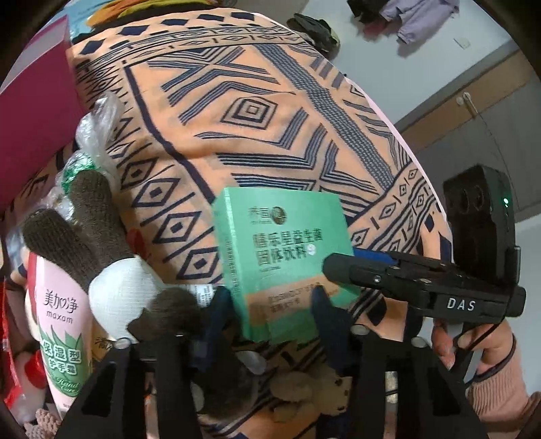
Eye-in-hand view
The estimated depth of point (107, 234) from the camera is eight centimetres.
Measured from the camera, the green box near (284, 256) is thirteen centimetres away.
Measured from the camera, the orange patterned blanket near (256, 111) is nineteen centimetres away.
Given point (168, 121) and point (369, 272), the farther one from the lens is point (168, 121).
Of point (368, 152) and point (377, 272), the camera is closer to point (377, 272).
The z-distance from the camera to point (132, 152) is thirteen centimetres.
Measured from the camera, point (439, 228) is twenty-eight centimetres away.
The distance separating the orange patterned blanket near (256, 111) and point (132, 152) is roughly thirteen centimetres.
